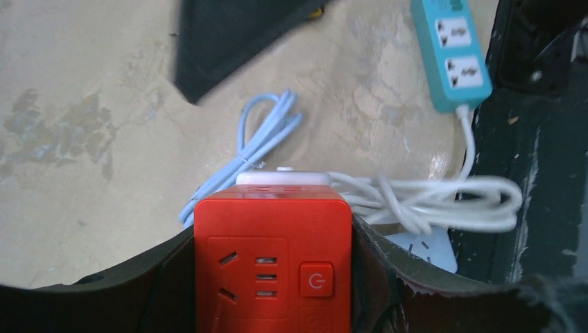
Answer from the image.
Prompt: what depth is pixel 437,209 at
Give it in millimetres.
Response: I'd estimate 286 millimetres.

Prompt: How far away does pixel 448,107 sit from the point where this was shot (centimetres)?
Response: Pixel 448,107 sits about 31.8 centimetres away.

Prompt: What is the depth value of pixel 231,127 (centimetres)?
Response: Its depth is about 34.1 centimetres.

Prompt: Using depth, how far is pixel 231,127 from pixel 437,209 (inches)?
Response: Close to 9.2 inches.

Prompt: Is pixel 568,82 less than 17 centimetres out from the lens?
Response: No.

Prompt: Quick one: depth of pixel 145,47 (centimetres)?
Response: It's 37.7 centimetres away.

